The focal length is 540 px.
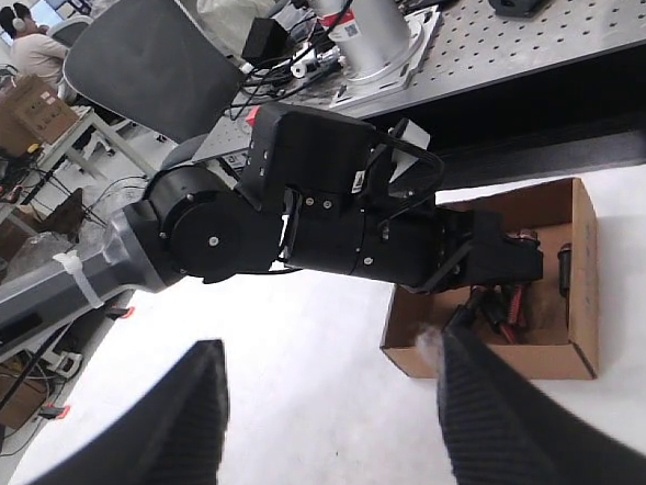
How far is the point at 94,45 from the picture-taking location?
4.863 feet

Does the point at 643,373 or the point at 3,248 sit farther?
the point at 3,248

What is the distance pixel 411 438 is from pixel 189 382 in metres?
0.358

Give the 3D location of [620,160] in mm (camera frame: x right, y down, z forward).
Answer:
(259, -72, 472)

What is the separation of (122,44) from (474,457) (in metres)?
1.667

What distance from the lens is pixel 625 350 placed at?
359mm

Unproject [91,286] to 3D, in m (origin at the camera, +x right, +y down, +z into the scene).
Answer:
(-0.147, 0.028, 0.347)

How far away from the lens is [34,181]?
7.169 ft

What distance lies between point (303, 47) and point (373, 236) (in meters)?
0.614

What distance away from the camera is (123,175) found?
2.856 meters

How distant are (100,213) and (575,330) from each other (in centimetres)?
257.6

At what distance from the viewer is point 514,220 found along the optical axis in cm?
46.7

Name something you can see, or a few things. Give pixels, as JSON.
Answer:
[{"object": "looping black cable", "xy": [439, 166]}]

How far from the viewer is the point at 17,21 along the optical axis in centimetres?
301.1

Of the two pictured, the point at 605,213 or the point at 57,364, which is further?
the point at 57,364

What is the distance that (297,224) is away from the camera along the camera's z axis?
346mm

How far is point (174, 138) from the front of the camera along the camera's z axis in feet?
5.191

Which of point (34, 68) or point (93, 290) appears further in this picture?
point (34, 68)
